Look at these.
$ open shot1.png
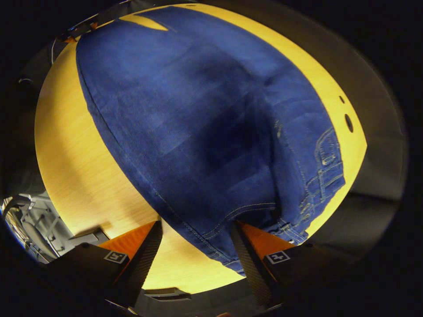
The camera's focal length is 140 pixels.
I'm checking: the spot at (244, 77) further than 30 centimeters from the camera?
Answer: no
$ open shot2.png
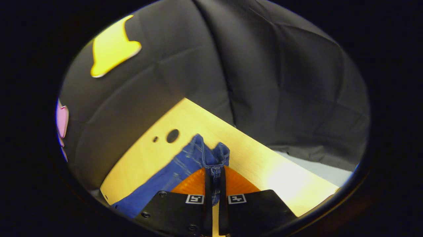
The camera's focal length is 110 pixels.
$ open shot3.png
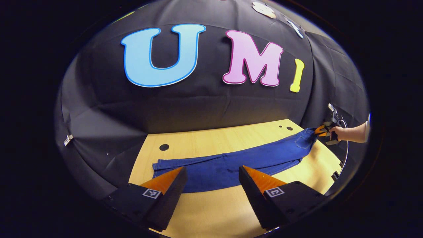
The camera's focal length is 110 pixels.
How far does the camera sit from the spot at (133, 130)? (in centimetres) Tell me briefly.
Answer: The spot at (133, 130) sits about 46.4 centimeters away.
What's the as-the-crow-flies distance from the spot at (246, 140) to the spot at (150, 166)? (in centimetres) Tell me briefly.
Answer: That's roughly 48.6 centimeters.
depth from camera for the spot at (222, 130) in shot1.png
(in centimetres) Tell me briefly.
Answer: 11.9 centimeters.
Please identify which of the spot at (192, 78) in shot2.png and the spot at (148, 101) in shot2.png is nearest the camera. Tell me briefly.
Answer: The spot at (148, 101) in shot2.png is nearer.
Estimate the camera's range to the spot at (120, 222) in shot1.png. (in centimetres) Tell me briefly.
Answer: The depth is 11.2 centimeters.
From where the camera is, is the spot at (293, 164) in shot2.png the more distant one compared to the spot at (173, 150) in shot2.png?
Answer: no
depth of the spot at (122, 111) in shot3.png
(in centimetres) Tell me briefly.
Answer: Maybe 36.9 centimeters.
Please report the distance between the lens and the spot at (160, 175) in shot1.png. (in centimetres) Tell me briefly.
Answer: 11.3 centimeters.
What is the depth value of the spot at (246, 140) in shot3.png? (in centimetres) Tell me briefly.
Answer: The camera is 53.1 centimeters from the spot at (246, 140) in shot3.png.
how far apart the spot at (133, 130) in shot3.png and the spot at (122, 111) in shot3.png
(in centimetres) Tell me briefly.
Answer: I'd say 14.6 centimeters.
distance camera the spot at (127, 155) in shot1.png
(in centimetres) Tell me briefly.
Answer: Roughly 10.5 centimeters from the viewpoint.
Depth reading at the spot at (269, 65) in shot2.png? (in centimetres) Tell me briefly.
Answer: It's 30.8 centimeters away.
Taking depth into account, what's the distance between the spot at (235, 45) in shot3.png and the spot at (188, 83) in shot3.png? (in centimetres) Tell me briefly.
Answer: roughly 27.7 centimeters
